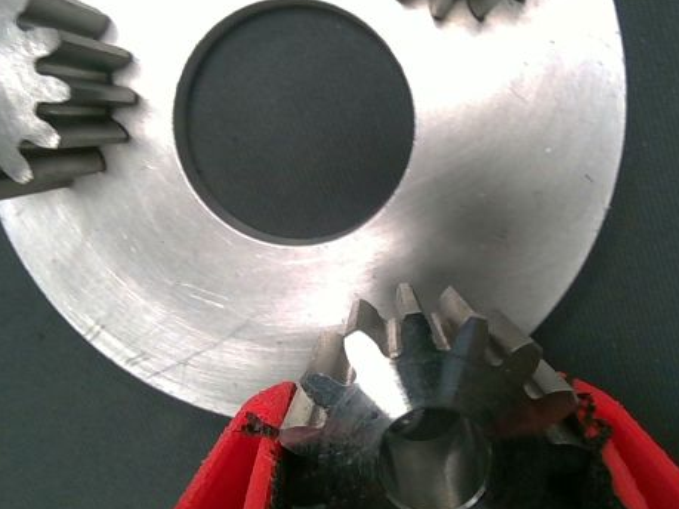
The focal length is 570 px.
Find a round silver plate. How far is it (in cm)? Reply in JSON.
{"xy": [209, 311], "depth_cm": 12.9}
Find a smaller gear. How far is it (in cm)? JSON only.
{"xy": [5, 96], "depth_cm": 9.3}
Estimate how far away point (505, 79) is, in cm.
11.7
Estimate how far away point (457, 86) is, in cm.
11.8
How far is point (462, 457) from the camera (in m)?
0.08
